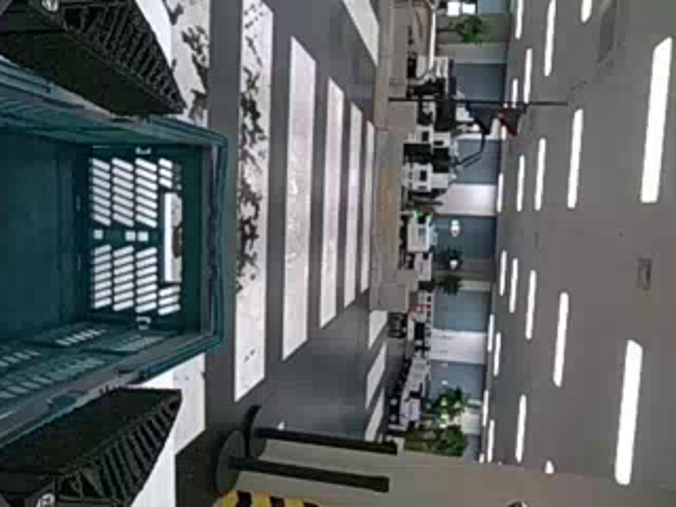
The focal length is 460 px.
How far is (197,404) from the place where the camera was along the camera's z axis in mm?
2184

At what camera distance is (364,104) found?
551.7 cm

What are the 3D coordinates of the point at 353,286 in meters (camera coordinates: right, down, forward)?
(0.201, 0.399, 5.590)

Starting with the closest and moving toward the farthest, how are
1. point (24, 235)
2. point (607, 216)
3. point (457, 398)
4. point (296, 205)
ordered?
point (24, 235) → point (296, 205) → point (607, 216) → point (457, 398)

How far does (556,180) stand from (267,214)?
562.4cm

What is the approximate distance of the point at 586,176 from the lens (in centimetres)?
540.6

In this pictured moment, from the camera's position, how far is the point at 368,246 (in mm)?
6405

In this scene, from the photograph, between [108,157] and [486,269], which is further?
[486,269]

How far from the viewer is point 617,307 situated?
415.4cm

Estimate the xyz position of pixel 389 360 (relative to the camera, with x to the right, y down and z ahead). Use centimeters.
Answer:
(109.8, 224.2, 959.7)

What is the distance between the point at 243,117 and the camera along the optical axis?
247.2 cm

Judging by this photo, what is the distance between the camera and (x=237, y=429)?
8.634 ft

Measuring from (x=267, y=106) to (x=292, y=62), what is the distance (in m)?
0.575

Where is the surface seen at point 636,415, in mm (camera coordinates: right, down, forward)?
(2429, 1315, 3603)

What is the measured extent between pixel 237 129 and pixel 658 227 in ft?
10.584

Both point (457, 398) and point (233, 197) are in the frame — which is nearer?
point (233, 197)

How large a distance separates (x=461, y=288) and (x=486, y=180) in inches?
130.59

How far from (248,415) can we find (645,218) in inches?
136.52

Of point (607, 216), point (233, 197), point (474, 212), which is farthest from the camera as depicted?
point (474, 212)

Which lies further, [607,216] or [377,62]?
[377,62]

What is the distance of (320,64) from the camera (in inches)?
147.17

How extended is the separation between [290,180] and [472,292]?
11.537 meters

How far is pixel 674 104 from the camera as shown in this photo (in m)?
3.291
